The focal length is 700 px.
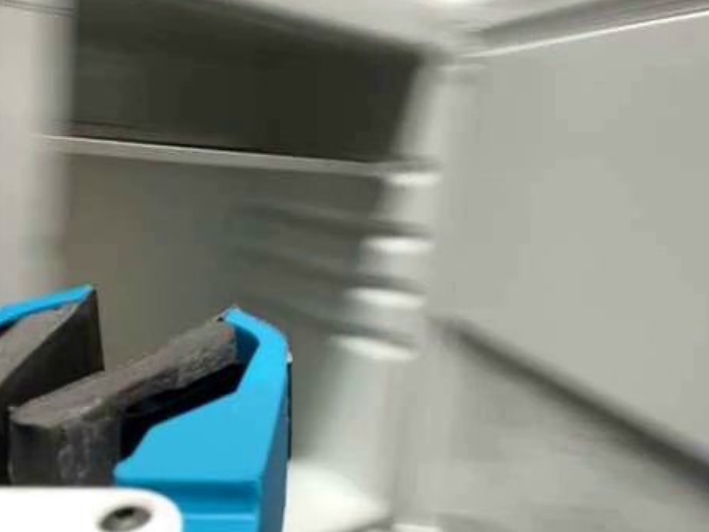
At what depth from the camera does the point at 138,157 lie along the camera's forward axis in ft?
1.088

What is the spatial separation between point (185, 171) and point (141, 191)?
0.081 feet

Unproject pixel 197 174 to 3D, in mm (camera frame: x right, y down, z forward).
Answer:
(-79, -46, 353)

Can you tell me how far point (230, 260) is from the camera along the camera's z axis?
1.243 feet

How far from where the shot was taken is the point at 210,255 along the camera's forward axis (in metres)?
0.369

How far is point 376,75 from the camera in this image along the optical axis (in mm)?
431

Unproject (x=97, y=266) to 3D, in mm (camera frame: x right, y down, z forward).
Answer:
(-121, 0, 329)

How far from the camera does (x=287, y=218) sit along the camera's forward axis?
399 mm

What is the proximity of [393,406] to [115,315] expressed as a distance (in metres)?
0.223

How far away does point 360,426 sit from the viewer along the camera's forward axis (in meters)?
0.478

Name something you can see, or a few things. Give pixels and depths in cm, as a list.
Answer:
- shelf (218, 155): 35.6 cm

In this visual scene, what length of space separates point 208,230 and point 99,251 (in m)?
0.059

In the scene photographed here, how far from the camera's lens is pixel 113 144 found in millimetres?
323

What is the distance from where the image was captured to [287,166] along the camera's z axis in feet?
1.275
